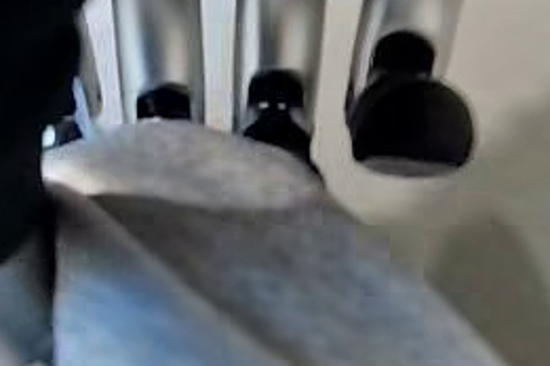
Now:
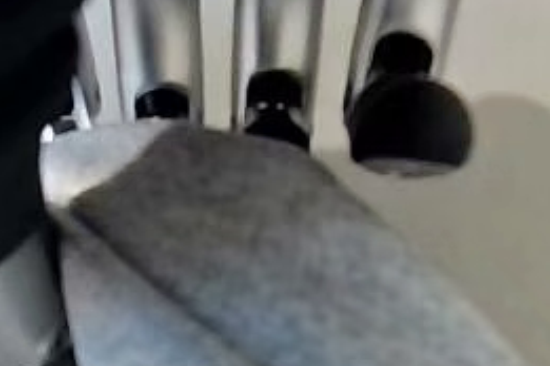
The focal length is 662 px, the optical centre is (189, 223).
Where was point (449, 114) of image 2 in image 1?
on the gripper
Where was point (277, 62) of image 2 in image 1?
moved
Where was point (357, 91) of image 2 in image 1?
on the gripper
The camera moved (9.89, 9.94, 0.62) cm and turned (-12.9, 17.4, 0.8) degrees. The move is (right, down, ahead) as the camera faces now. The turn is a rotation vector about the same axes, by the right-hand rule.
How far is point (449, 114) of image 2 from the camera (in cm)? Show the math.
Same point in image 1: it moves with the camera, so can't triangulate
Depth by eye ≈ 11.0 cm
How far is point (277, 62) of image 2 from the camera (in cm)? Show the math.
Same point in image 1: it moved, so can't triangulate
Depth by eye ≈ 13.7 cm
